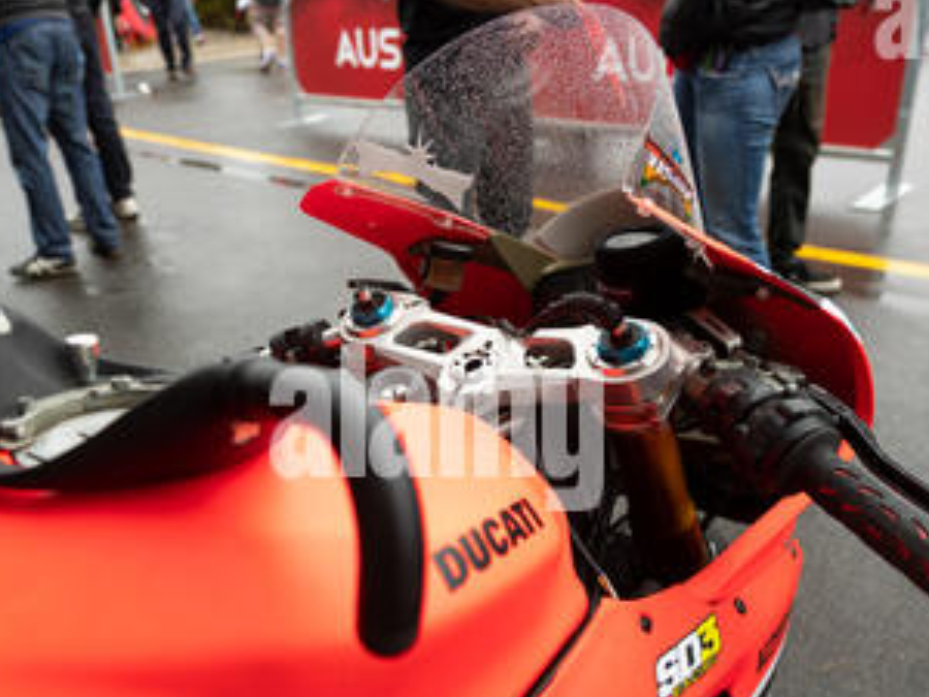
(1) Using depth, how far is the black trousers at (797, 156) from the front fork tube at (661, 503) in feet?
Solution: 7.6 feet
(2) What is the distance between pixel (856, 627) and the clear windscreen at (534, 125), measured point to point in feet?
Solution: 3.4 feet
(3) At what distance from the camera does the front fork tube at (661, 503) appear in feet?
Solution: 3.5 feet
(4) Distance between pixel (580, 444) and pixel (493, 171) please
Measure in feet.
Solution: 1.2 feet
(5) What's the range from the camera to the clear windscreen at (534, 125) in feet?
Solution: 4.0 feet
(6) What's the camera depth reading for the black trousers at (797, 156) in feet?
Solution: 10.0 feet
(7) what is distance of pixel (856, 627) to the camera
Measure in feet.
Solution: 5.9 feet
